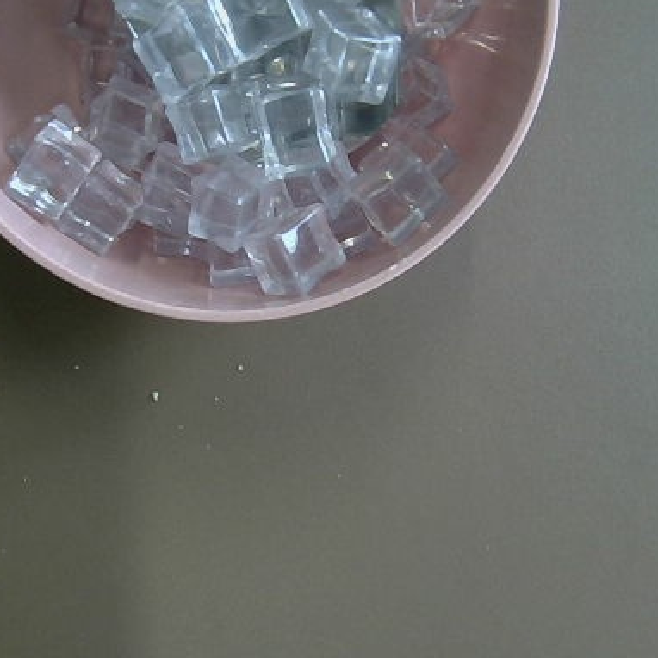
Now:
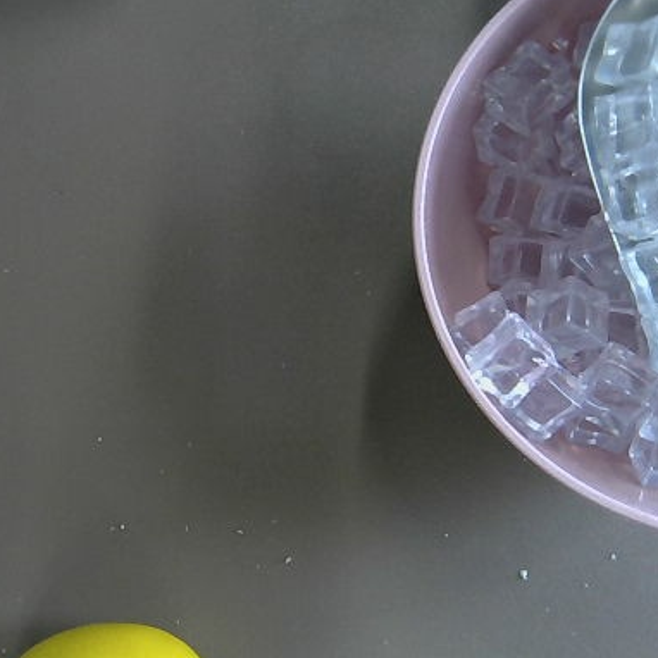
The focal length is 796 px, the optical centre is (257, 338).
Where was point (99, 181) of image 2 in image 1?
out of view
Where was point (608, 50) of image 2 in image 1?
out of view
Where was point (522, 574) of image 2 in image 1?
[154, 396]
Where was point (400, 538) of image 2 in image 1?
[30, 376]
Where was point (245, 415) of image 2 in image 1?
out of view
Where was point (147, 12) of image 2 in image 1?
out of view
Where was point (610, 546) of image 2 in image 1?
[237, 359]
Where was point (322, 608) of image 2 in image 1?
out of view
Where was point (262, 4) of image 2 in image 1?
out of view
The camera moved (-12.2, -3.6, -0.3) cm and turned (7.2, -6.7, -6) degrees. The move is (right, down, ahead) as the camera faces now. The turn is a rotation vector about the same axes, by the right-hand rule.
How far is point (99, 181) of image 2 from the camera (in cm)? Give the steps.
Same point in image 1: out of view, so can't triangulate
Estimated depth ≈ 37.2 cm
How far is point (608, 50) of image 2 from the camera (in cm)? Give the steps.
Same point in image 1: out of view, so can't triangulate
Estimated depth ≈ 26.3 cm
